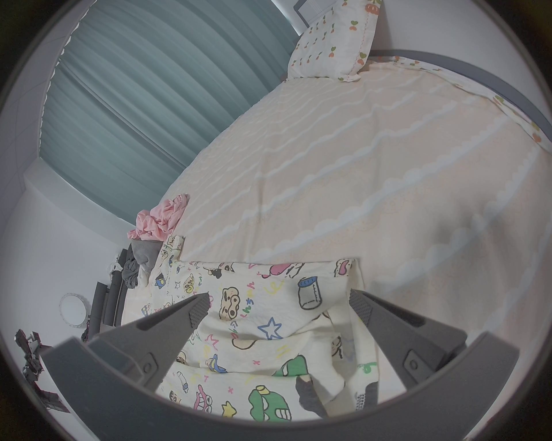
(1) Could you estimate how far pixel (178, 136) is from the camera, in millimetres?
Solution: about 1199 millimetres
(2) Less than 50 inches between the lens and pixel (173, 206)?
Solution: yes
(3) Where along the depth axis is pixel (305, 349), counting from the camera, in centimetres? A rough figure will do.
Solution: about 9 centimetres
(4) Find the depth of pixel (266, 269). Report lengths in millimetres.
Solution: about 165 millimetres
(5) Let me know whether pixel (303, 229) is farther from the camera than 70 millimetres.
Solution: yes
